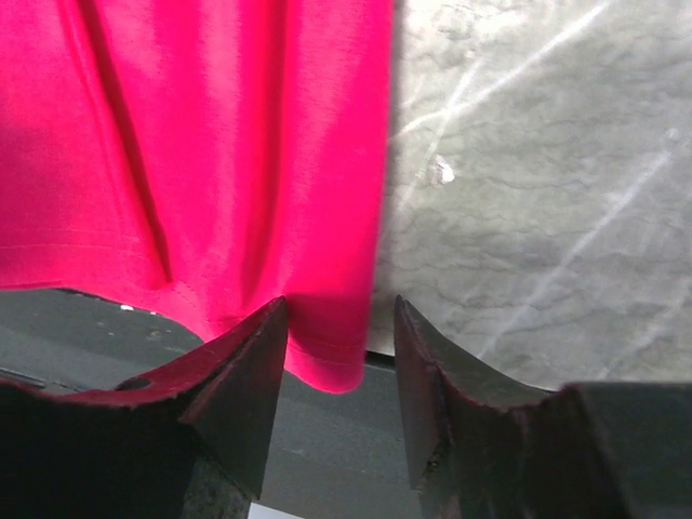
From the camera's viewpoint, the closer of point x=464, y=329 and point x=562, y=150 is point x=562, y=150.
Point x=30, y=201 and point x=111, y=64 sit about 6.7 centimeters from each other.
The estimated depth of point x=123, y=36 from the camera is 12.4 centimeters.
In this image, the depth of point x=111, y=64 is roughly 12.9 centimeters.
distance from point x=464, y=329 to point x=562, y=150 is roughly 6.6 centimeters
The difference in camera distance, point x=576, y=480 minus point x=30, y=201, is -12.3 centimeters.
